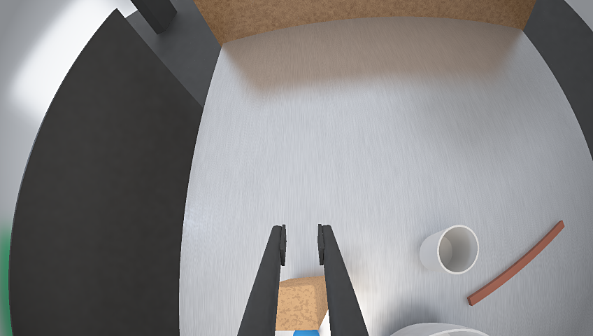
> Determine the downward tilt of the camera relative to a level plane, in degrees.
64
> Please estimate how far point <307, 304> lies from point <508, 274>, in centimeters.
34
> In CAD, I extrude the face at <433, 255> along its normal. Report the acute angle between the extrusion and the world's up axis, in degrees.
90
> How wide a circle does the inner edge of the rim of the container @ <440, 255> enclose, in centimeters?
6
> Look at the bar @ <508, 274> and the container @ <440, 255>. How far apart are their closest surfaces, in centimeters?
7
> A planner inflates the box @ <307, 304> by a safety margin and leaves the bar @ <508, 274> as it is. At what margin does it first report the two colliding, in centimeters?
22
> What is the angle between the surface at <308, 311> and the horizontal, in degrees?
0
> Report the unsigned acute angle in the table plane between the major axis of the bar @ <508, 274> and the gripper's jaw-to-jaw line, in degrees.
18
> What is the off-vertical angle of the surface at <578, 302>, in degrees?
90
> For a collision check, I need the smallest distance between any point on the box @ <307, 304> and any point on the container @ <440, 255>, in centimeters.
14
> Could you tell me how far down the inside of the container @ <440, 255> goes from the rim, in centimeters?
8
